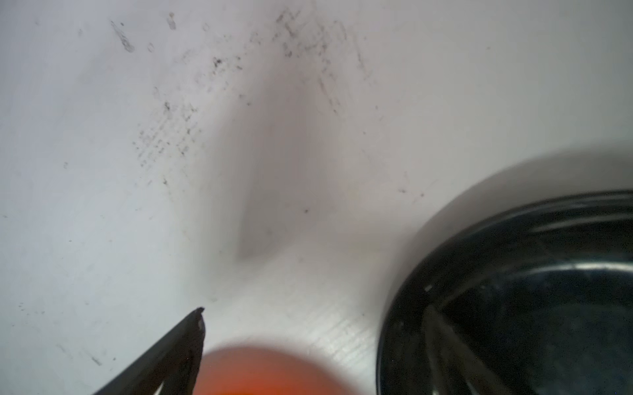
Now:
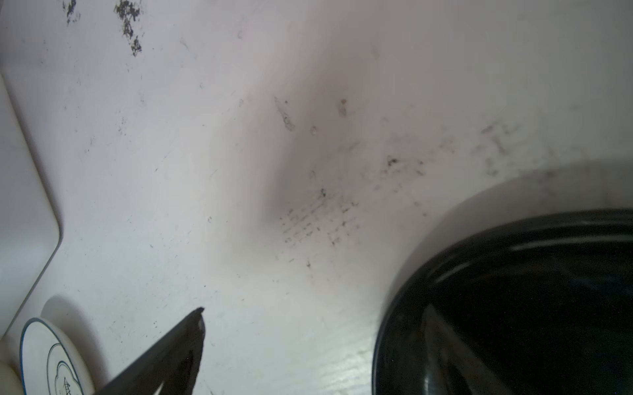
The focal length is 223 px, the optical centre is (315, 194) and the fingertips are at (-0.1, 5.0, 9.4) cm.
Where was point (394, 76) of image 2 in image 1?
out of view
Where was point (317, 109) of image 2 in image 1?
[151, 26]
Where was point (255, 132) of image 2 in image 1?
[98, 60]
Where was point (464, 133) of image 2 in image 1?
[264, 24]
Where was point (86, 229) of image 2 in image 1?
out of view
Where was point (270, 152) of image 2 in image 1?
[114, 78]
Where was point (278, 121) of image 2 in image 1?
[117, 44]
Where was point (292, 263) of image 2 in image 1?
[150, 185]
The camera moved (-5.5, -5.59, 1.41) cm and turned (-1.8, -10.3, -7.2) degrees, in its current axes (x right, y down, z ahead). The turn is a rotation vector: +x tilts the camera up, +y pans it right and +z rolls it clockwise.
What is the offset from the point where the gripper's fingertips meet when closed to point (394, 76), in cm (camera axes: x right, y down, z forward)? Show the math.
Match in image 1: out of view, so can't triangulate
Estimated depth ≈ 9.8 cm
Right of the camera ≈ 3.5 cm
Down from the camera ≈ -4.9 cm
From the fingertips = (right, down, depth) - fingertips = (3.5, -4.9, 9.8) - (-0.1, 5.0, 9.4) = (3.6, -9.9, 0.4) cm
Would the fingertips close on that exact spot? no
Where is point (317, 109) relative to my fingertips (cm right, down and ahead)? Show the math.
Match in image 1: (151, 26)
Lens distortion: small
Corrected for the turn = (151, 26) rotated by (1.8, 10.3, 7.2) degrees = (223, 16)
Disparity in x = 223 - 317 = -94 px
Pixels from centre = 223 - 315 = -92 px
Depth = (focal length × move right - pixels from centre × move ahead) / disparity = (223 × (-5.5) - (-92) × 1.41) / (-94) = (-1226.5 - (-129.72)) / (-94) = -1096.78 / (-94) = 11.7 cm
Right of the camera ≈ 0.1 cm
Down from the camera ≈ -4.2 cm
From the fingertips = (right, down, depth) - fingertips = (0.1, -4.2, 11.7) - (-0.1, 5.0, 9.4) = (0.2, -9.2, 2.3) cm
Would the fingertips close on that exact spot? no
